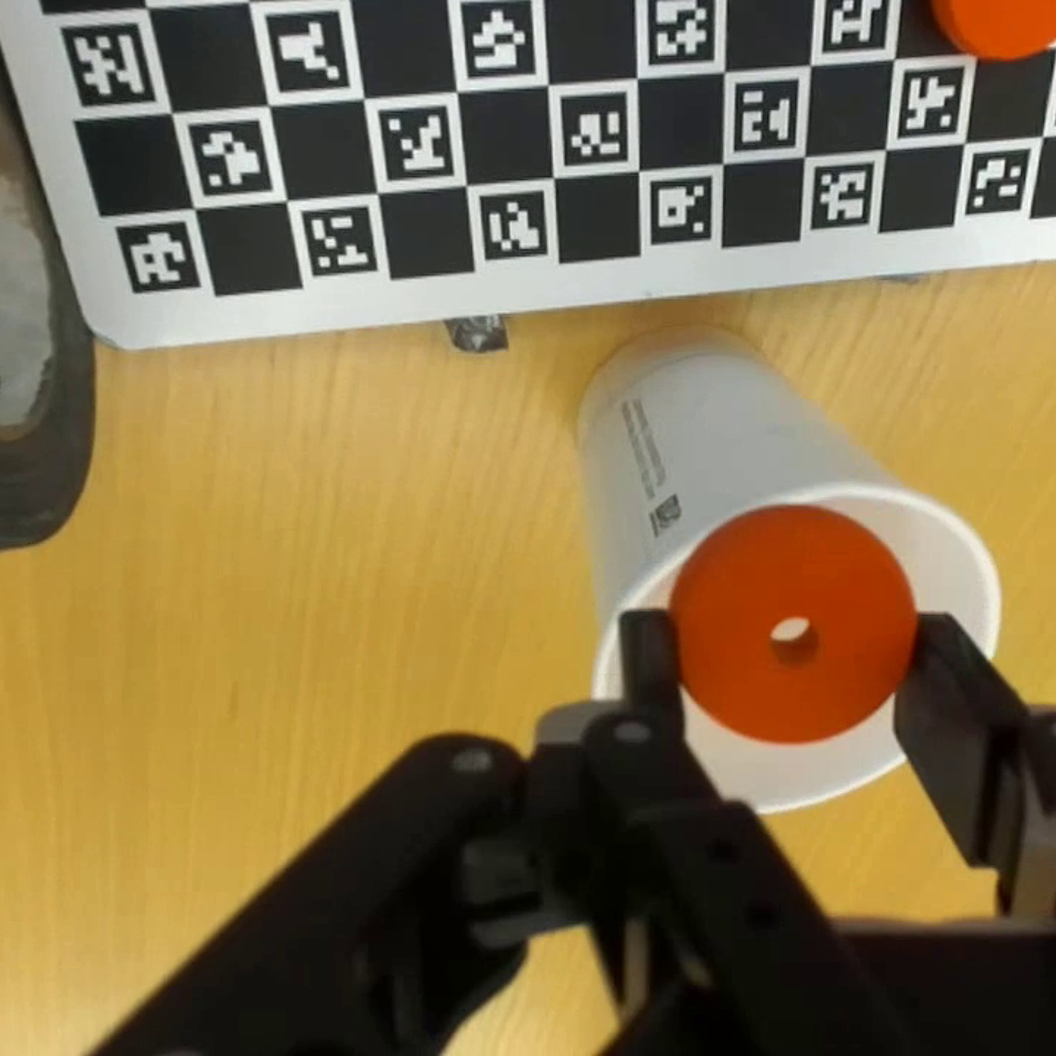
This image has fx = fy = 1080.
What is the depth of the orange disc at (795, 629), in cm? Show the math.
True span ≈ 3.8 cm
Endpoints: (775, 506), (815, 742)
Span in pixels = sqrt((815 - 775)^2 + (742 - 506)^2) = 239 px
Distance from the camera = focal length * true span / span in pixels = 1080 * 3.8 / 239 = 17.2 cm
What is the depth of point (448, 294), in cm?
25.6
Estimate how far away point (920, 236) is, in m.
0.269
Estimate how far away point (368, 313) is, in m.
0.255
